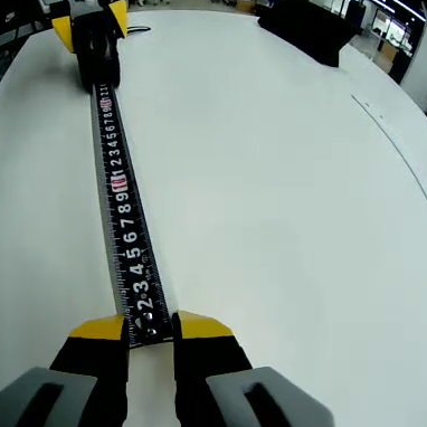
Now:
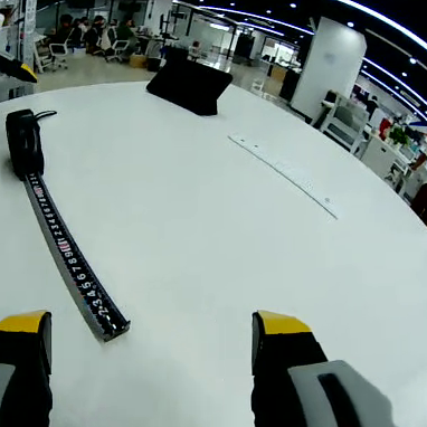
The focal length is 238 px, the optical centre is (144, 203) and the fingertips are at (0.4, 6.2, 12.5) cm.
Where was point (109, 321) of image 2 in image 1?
[149, 323]
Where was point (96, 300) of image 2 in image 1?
[141, 282]
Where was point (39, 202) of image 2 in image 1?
[102, 119]
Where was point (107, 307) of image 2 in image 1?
[153, 300]
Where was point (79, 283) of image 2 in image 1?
[124, 248]
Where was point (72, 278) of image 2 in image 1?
[114, 237]
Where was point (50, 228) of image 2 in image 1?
[106, 155]
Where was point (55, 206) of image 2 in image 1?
[122, 125]
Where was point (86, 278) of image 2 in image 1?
[136, 242]
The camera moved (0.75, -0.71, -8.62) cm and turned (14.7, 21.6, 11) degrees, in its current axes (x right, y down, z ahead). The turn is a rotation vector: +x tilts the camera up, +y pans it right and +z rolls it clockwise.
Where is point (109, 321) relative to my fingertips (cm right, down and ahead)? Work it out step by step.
Same point in image 1: (149, 323)
Lens distortion: large, but it has little effect on this depth
With the camera's turn undone = (149, 323) rotated by (-14.7, -21.6, -11) degrees = (84, 428)
Shift in y = 428 − 321 = 107 px
Pixels from centre = 428 − 203 = 225 px
Depth = (focal length × move down − pixels from centre × move ahead) / shift = (238 × (-0.71) − 225 × (-8.62)) / 107 = (-168.98 − (-1939.5)) / 107 = 1770.52 / 107 = 16.5 cm
Right of the camera ≈ -2.7 cm
Down from the camera ≈ 9.1 cm
From the fingertips = (right, down, depth) − fingertips = (-2.7, 9.1, 16.5) − (0.4, 6.2, 12.5) = (-3.1, 2.9, 4.0) cm
Between the fingers? no
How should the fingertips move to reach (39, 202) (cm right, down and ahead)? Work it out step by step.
Same point in image 1: (102, 119)
Lens distortion: too large to triangulate
Depth ≈ 26.5 cm
Right of the camera ≈ -12.5 cm
Down from the camera ≈ -0.1 cm
From the fingertips = (right, down, depth) − fingertips = (-12.5, -0.1, 26.5) − (0.4, 6.2, 12.5) = (-12.9, -6.3, 14.0) cm
Between the fingers? no
